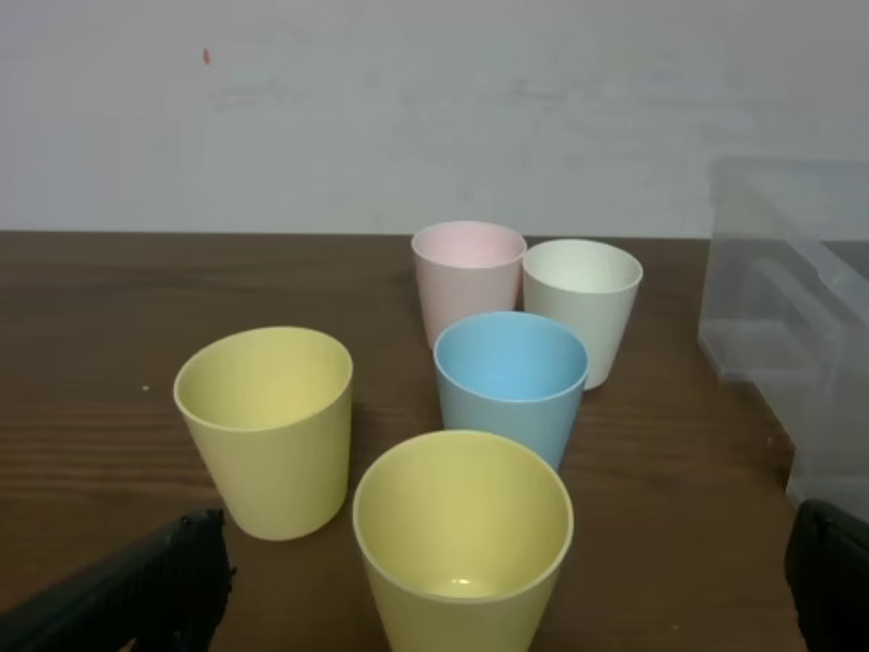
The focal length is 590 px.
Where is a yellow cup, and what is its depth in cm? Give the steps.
Position in the image: (265, 383)
Edges: (263, 328), (263, 538)
Size in pixels = 538 - 328 = 210 px
Real size ~ 10.1 cm
Depth = focal length * real size / size in pixels = 590 * 10.1 / 210 = 28.4 cm
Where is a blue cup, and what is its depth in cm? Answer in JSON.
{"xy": [511, 354], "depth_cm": 32.0}
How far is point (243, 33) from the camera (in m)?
0.493
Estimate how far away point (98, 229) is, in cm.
58.0
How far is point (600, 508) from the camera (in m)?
0.315
